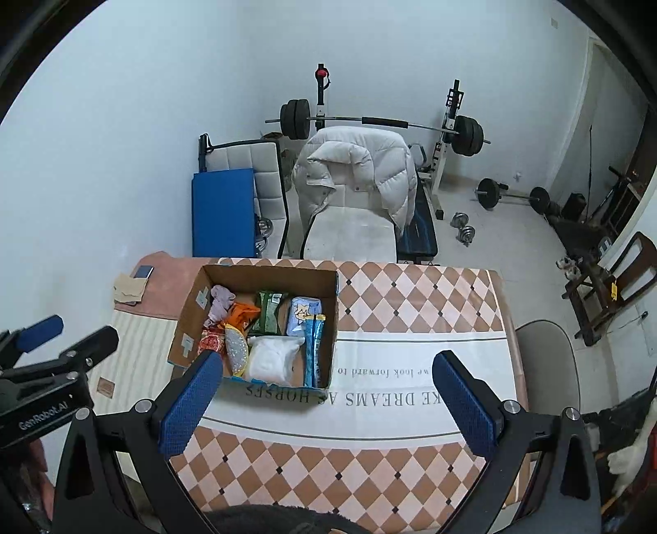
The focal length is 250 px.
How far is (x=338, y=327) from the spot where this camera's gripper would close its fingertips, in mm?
453

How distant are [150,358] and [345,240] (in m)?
0.91

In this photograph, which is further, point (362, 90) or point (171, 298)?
point (362, 90)

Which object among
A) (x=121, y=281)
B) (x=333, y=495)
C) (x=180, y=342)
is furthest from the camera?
(x=121, y=281)

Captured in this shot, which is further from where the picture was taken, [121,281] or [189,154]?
[189,154]

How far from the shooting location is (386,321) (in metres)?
0.58

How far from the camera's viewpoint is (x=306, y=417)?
1.502ft

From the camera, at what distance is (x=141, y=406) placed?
6.5 cm

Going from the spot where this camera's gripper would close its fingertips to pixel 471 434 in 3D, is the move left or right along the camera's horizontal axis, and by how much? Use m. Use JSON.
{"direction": "right", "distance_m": 0.053}

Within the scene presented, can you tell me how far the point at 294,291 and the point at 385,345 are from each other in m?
0.25

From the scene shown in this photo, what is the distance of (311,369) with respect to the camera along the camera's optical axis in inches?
18.94

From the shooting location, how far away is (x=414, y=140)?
1858 mm

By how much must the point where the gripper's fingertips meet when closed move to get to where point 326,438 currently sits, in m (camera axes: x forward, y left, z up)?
(0.302, 0.002, -0.280)

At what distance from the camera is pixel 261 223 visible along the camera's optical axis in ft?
3.97

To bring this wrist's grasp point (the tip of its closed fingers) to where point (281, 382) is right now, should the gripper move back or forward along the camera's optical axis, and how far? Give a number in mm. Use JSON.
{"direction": "forward", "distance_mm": 323}

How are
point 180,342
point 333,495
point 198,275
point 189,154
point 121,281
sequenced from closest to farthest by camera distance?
1. point 333,495
2. point 180,342
3. point 198,275
4. point 121,281
5. point 189,154

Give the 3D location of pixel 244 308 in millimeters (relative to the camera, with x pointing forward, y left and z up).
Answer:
(544, 186, -67)

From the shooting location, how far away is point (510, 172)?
1915 millimetres

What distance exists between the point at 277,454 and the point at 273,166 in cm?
107.3

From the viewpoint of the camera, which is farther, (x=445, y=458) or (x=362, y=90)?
(x=362, y=90)

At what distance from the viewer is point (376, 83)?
149.5 centimetres

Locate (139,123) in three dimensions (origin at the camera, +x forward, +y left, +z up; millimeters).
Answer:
(561, 647, 535)

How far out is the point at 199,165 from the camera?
1.00 m

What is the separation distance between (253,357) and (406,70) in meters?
2.09

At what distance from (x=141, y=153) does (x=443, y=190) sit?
7.511 feet

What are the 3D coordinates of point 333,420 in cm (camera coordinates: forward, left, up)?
(45.4, -1.3, -28.5)

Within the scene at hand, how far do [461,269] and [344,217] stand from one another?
27.34 inches
